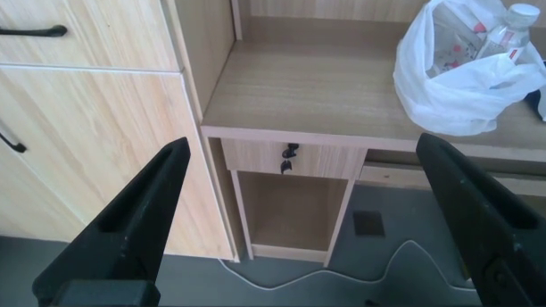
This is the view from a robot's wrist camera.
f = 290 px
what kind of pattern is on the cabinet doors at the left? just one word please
woodgrain
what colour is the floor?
the floor is a dark bluish grey.
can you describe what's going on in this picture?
the camera is looking down at a wooden desk with a small drawer and an open cubby under it, and there's a plastic bag holding bottles on the right side of the top. pale cabinets stand on the left, and a cable runs across the floor below. two dark gripper fingers reach in from the bottom corners.
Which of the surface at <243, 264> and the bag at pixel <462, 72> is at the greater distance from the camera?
surface at <243, 264>
